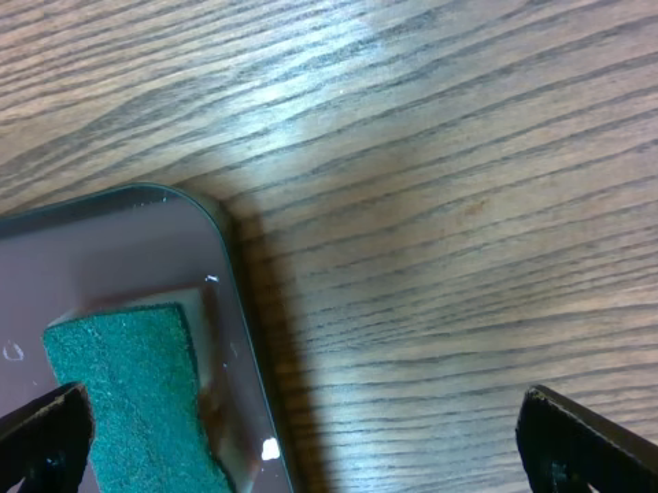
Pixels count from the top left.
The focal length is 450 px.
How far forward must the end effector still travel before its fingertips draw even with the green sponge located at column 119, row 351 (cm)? About 6 cm, forward only.
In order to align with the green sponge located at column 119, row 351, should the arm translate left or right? Should be left.
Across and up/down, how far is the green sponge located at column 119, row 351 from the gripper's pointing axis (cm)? You'd move 7 cm left and 3 cm down.
